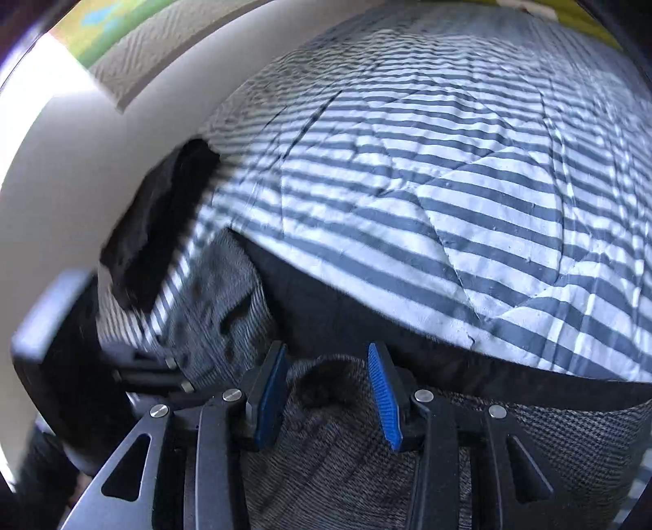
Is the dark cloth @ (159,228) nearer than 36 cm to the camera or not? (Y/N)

Y

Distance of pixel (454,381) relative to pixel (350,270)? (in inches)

About 3.9 in.

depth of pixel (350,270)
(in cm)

Estimated at 17.1 cm.

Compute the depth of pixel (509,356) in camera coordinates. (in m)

Estimated at 0.105 m.

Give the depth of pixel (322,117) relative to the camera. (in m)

Roughly 0.262 m.

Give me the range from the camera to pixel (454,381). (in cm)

Close to 11.1 cm.

